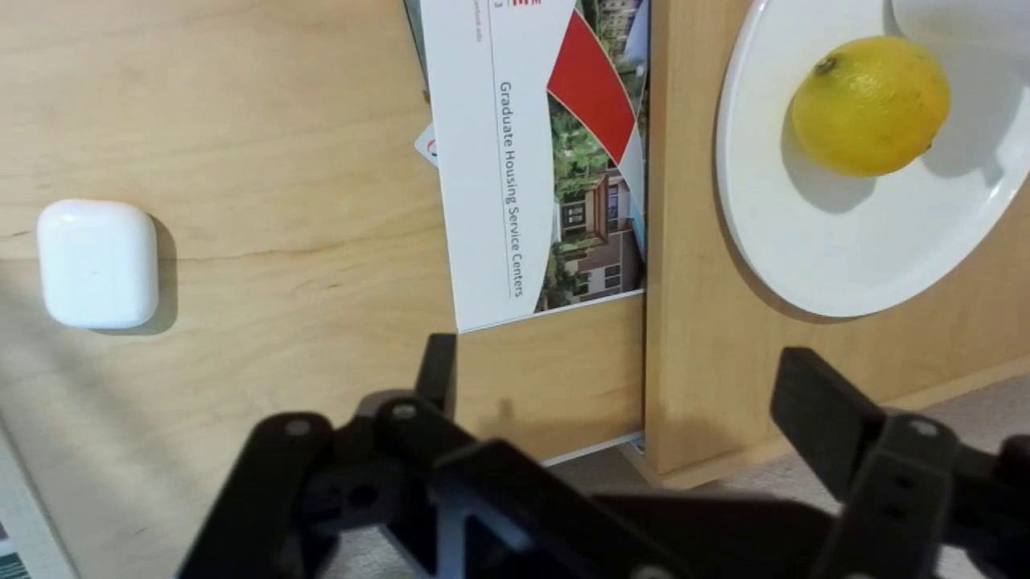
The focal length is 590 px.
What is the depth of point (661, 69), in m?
0.32
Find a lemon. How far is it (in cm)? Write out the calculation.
Location: (871, 105)
Edges: (812, 71), (931, 141)
Size in pixels = sqrt((931 - 812)^2 + (141 - 71)^2) = 138 px
Actual size: about 7.0 cm
Distance = focal length * actual size / size in pixels = 590 * 7.0 / 138 = 29.9 cm
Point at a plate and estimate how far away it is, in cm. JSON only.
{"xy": [837, 257], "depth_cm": 38.6}
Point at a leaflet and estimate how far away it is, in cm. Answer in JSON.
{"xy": [490, 178], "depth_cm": 33.1}
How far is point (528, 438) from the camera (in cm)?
40.9
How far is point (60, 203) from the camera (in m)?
0.26
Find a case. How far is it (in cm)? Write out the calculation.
Location: (97, 264)
Edges: (97, 200), (97, 328)
Size in pixels = 328 - 200 = 128 px
Actual size: about 5.9 cm
Distance = focal length * actual size / size in pixels = 590 * 5.9 / 128 = 27.2 cm
